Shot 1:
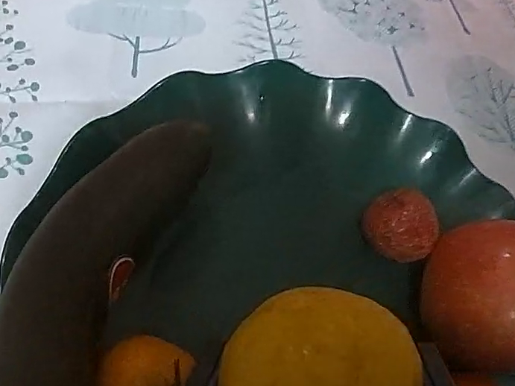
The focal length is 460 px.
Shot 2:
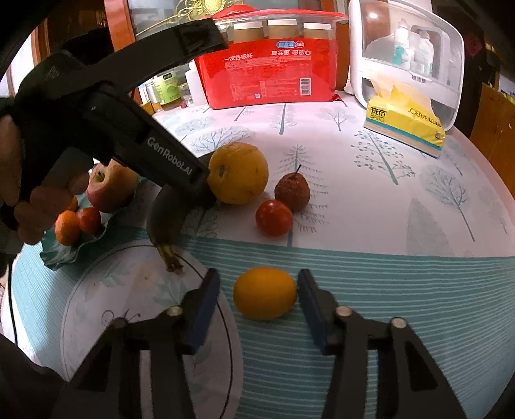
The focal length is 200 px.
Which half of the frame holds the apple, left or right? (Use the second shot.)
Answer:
Left
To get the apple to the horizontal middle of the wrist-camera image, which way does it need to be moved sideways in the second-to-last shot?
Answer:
Left
